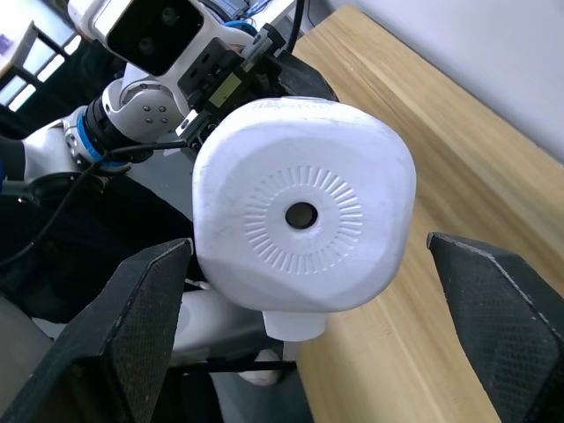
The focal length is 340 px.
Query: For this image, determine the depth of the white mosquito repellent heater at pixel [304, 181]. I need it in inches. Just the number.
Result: 3.5
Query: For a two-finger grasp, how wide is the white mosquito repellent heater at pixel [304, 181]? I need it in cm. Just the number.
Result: 5.9
